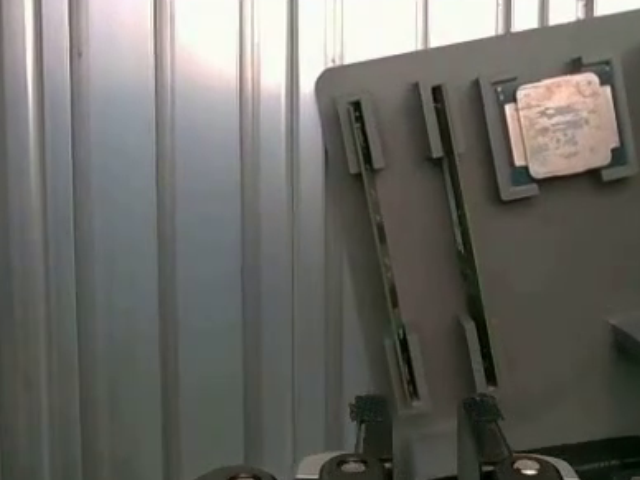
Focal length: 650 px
### Camera distance of the point at [452, 400]? In inches, please.
12.2

### How much distance separates the camera from the point at [73, 284]? In inches, please.
12.7

### Is the point at [244, 396] more distant from the camera than 22 in?
No

### If I drew a straight line from the point at [367, 246] to the point at [401, 187], how long would it be? In inches, please.
1.3

### how far between the point at [244, 396] and the point at [274, 254]
In inches, please.
2.8

### If I'm looking through this camera, how far away is the point at [367, 246]? In inches, please.
12.1

### Let me know the depth of the point at [292, 398]. In inches, please.
12.7

